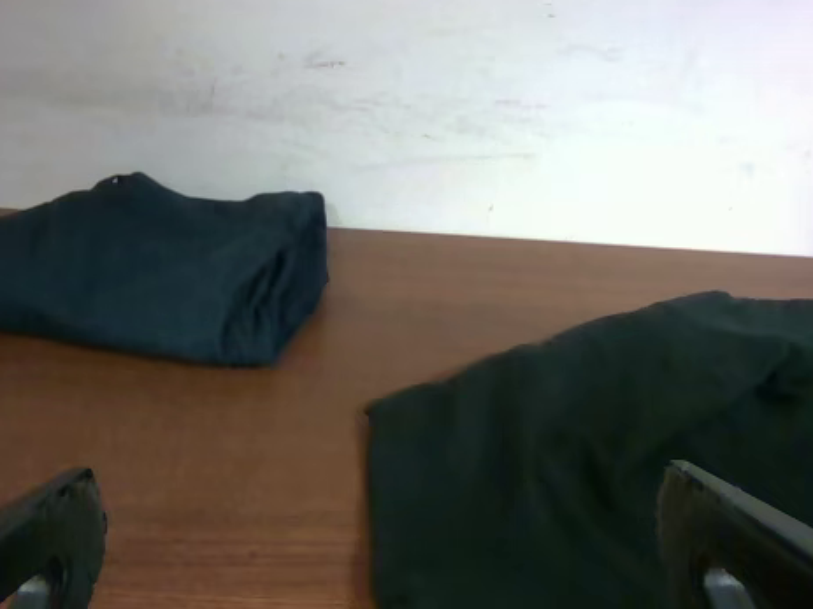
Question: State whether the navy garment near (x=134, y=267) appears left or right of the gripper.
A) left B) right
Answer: A

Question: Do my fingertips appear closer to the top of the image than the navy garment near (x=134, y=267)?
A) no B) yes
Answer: A

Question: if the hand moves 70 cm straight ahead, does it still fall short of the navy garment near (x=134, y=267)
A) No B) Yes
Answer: A

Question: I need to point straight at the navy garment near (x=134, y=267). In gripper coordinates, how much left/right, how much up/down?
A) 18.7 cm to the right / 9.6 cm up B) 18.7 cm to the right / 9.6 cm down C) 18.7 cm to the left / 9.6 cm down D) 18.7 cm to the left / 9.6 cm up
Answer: C

